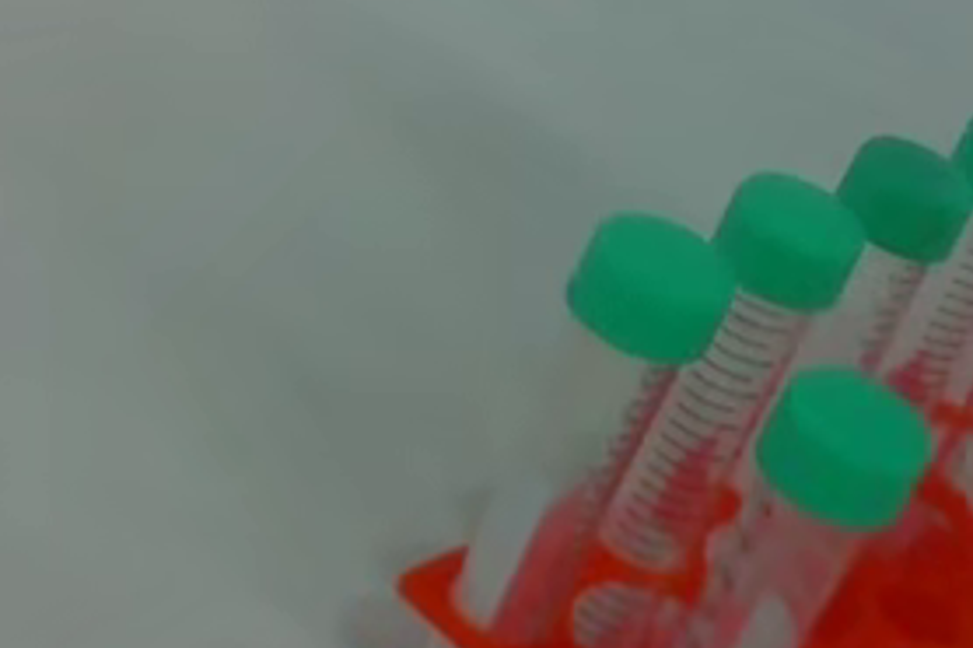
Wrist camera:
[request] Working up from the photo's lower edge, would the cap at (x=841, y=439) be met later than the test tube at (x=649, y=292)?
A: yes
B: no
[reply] B
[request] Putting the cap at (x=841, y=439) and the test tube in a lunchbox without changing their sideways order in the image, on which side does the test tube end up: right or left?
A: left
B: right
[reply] A
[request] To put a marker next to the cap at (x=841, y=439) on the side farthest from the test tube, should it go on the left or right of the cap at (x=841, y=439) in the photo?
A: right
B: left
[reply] A
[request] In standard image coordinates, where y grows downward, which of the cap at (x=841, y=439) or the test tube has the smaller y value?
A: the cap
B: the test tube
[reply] B
